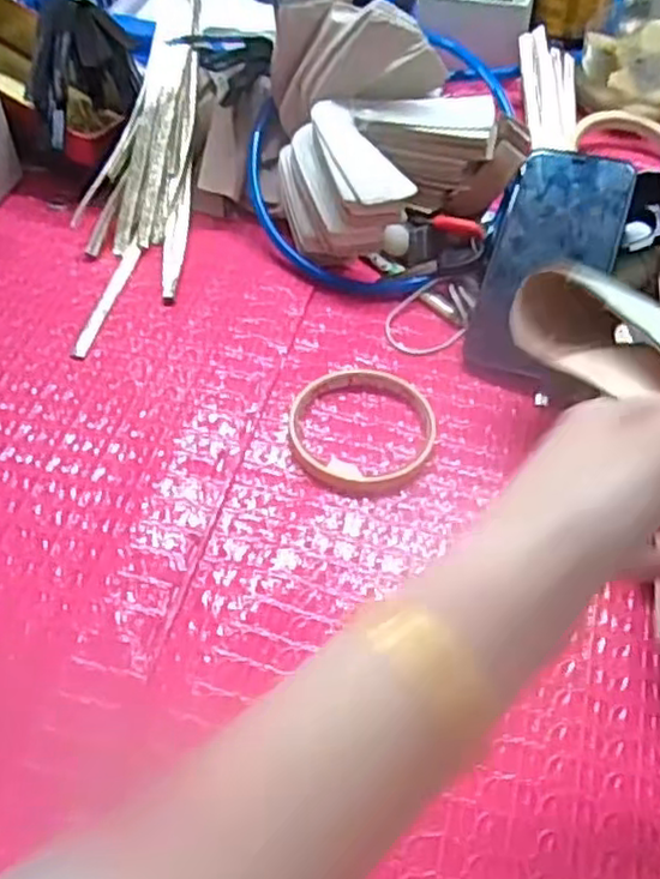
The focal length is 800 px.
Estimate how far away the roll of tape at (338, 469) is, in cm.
46.0
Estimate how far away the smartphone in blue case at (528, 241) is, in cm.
50.7
